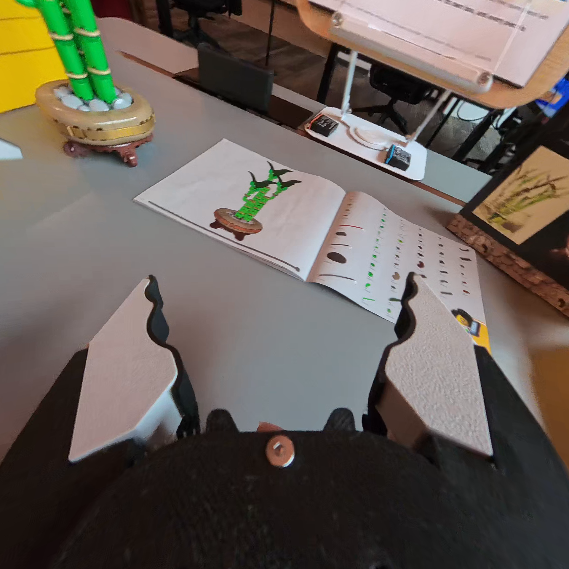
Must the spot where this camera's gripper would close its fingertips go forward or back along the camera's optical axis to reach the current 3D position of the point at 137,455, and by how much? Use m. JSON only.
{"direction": "back", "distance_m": 0.096}

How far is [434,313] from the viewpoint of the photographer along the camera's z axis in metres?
0.093

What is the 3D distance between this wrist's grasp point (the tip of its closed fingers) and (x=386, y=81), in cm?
260.5

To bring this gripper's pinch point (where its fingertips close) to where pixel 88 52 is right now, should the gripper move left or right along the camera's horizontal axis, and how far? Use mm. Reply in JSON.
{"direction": "left", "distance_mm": 172}

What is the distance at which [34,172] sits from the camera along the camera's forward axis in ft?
0.790

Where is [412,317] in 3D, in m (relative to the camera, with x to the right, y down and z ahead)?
(0.049, 0.013, 0.091)

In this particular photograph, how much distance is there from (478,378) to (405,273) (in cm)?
22.3

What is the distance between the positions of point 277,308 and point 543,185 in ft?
1.022

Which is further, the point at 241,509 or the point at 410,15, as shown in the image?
the point at 410,15

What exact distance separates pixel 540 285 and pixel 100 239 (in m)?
0.482

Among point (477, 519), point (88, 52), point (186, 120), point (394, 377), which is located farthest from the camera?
point (186, 120)

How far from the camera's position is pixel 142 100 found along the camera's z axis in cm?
25.8

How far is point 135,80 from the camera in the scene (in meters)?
0.396

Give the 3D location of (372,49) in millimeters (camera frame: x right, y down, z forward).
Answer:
(113, -302, 306)

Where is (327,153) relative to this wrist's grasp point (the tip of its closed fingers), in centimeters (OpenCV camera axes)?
(7.3, -20.4, 24.3)

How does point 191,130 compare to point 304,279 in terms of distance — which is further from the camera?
point 191,130

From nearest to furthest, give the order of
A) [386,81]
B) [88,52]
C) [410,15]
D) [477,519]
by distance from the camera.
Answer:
[477,519] < [88,52] < [410,15] < [386,81]

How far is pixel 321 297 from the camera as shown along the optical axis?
22.9cm

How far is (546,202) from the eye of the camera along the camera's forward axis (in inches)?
10.15

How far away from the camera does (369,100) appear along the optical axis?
2813 mm

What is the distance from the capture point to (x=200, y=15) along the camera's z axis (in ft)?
7.199

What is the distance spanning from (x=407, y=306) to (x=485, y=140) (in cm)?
395.2

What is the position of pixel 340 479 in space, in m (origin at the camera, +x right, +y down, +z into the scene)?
(0.011, 0.038, 0.046)

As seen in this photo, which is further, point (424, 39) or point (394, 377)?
point (424, 39)

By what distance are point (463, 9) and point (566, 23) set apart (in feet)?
0.341

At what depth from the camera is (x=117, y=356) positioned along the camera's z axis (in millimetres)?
76

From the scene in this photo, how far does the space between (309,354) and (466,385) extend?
13.4 centimetres
